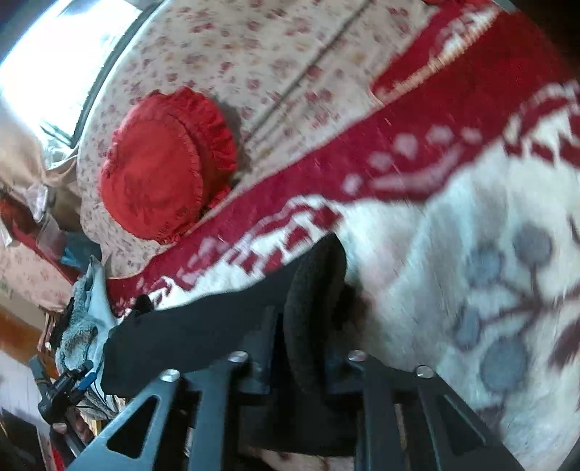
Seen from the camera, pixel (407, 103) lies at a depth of 16 cm.
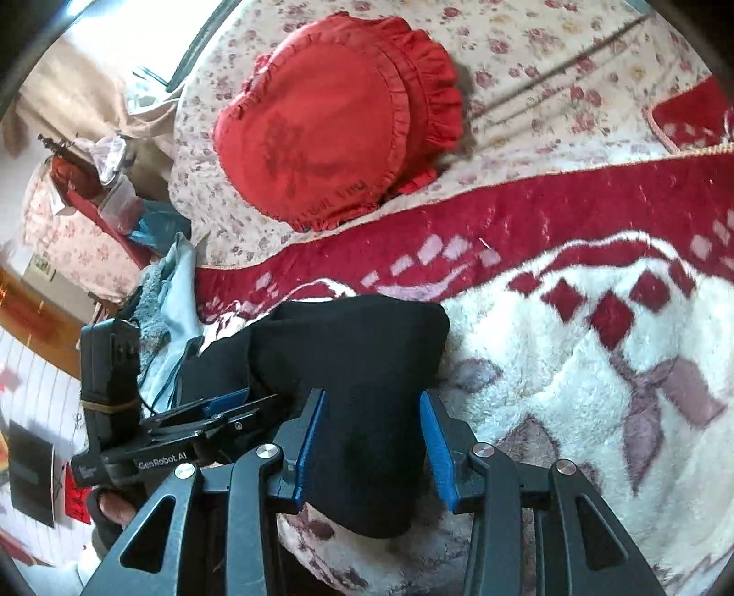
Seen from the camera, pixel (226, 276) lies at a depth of 57 cm.
